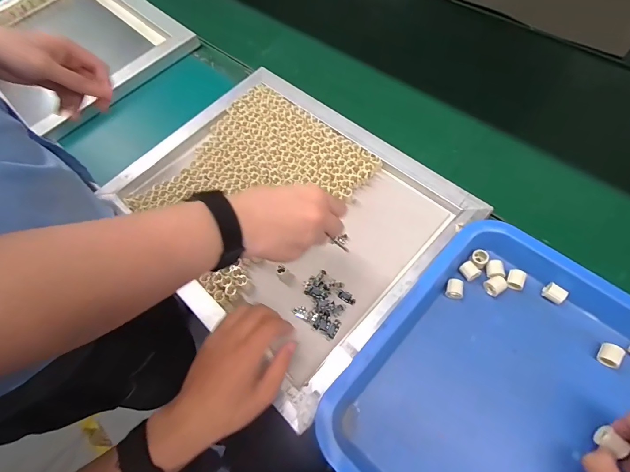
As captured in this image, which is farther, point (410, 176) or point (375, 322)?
point (410, 176)

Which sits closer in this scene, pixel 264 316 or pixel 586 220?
pixel 264 316

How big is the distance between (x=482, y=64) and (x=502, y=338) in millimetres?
923

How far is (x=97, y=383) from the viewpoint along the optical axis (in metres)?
0.493

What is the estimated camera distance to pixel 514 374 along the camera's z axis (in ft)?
1.305

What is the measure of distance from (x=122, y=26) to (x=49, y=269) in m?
1.043

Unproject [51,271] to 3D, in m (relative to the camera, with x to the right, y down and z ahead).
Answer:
(-0.150, 0.020, 0.201)

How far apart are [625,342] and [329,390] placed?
0.334 metres

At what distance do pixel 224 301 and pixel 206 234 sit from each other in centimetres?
19.8

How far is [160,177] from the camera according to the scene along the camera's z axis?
57.3 cm

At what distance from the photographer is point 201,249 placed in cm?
26.9

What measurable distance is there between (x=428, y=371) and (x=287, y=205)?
0.867 ft

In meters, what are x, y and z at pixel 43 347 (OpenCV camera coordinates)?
(-0.159, 0.066, 0.206)

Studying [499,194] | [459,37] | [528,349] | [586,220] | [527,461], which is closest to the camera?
[527,461]

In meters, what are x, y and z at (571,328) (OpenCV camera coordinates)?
(0.295, 0.107, 0.405)

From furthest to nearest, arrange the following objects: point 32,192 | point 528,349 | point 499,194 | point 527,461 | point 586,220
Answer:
point 499,194 > point 586,220 > point 528,349 > point 527,461 > point 32,192

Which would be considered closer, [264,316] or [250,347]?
[250,347]

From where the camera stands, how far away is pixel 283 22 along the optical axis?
4.508ft

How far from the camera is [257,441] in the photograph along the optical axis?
0.556 meters

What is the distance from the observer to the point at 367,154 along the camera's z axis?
0.527 metres

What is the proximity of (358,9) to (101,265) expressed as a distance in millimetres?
1385

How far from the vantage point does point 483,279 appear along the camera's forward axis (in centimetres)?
43.6

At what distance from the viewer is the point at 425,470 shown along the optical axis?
383 millimetres
